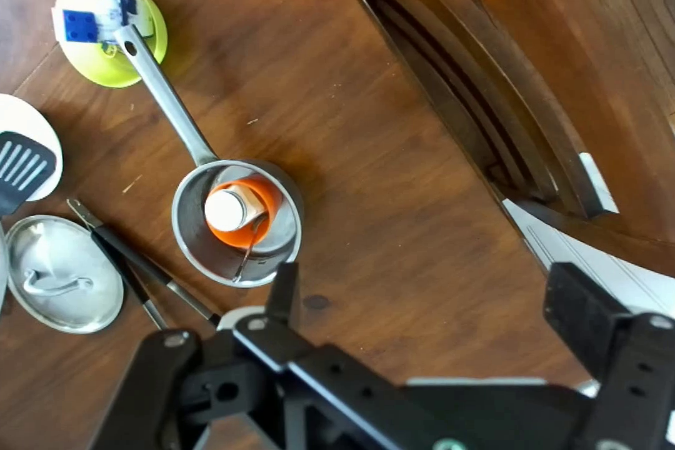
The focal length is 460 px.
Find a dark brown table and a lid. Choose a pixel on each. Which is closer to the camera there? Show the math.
Dark brown table: at (371, 219), depth ≈ 58.4 cm
Lid: at (62, 306), depth ≈ 70.3 cm
Comparison: 58.4 < 70.3
Closer to the camera: dark brown table
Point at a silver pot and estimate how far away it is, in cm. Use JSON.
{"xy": [195, 232], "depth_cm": 56.9}
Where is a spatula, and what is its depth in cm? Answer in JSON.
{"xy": [15, 165], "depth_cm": 60.5}
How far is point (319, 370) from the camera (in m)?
0.09
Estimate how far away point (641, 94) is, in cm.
34.4
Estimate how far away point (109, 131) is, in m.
0.60
